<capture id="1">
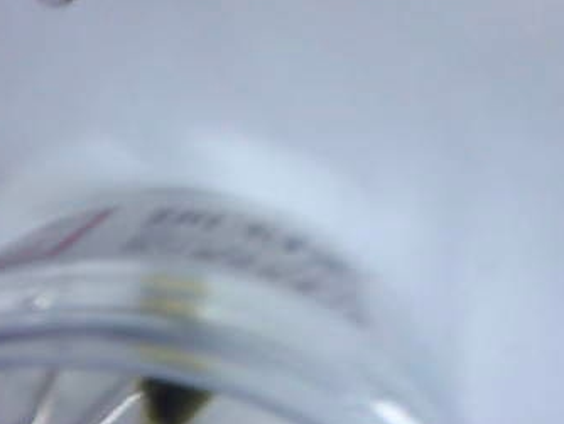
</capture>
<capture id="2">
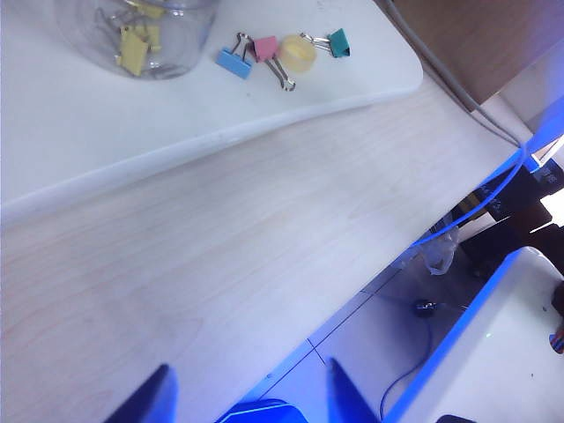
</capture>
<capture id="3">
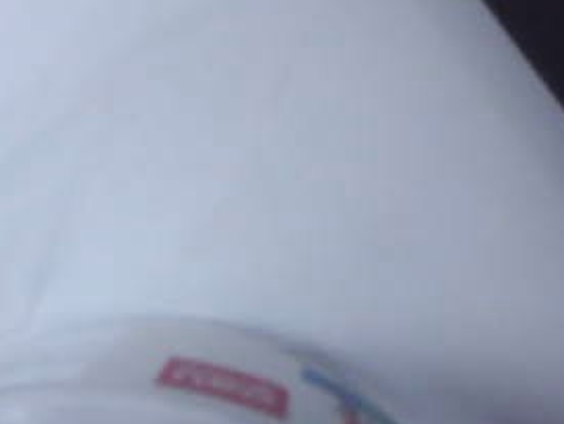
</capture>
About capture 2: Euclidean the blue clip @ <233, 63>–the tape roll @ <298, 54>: 7.3 centimeters
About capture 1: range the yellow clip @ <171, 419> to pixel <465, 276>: 5.9 centimeters
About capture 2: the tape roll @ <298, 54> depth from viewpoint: 35.3 centimeters
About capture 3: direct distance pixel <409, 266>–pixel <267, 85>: 3.1 centimeters
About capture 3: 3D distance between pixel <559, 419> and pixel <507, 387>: 0.8 centimeters
